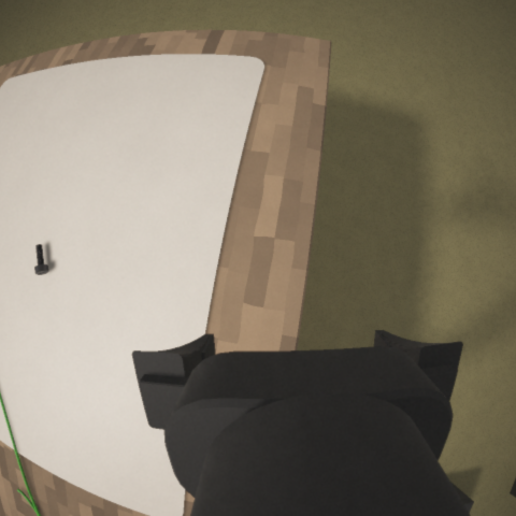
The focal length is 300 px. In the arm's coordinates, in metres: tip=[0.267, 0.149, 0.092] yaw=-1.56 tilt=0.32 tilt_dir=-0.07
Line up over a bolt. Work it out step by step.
Bolt: at (41, 267)
Spot straight below the gripper: (285, 330)
Error right in the image ≈ -0.230 m
Error up in the image ≈ 0.050 m
Image right, in the arm's axes = (cos(yaw), sin(yaw)) = (cos(-1.56), sin(-1.56)) = (0.011, -1.000)
Image up, in the arm's axes = (-sin(yaw), cos(yaw)) = (1.000, 0.011)
Move = error right × image right + error up × image up = -0.230 × (0.011, -1.000) + 0.050 × (1.000, 0.011) = (0.047, 0.231) m
Goal = tip + move = (0.267, 0.149) + (0.047, 0.231) = (0.314, 0.380) m
Length of the move = √(0.047² + 0.231²) = 0.236 m
Lined up before moving (within 0.02 m)? 0.236 ≥ 0.02, so no
